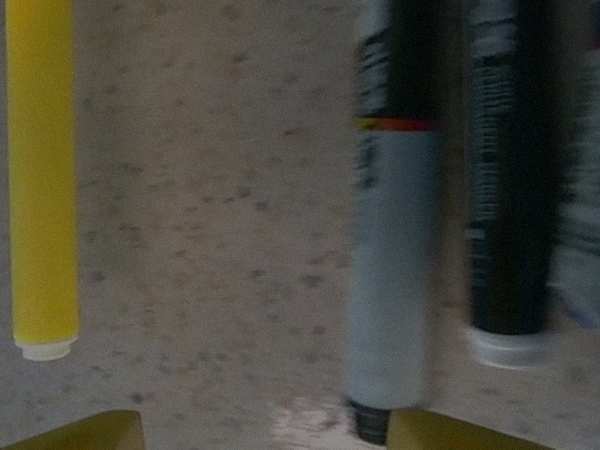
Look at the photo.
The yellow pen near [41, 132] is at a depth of 15 cm.
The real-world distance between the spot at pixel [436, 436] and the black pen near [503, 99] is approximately 6 cm.
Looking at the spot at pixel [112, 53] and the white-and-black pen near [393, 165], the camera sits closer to the white-and-black pen near [393, 165].
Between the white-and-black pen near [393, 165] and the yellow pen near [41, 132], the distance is 8 cm.
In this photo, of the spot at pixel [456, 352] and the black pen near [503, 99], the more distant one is the spot at pixel [456, 352].
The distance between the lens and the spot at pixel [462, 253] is 13 cm.
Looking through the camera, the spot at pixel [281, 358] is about 16 cm away.
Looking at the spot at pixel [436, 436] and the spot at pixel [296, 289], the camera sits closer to the spot at pixel [436, 436].
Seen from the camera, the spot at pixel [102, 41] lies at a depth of 17 cm.
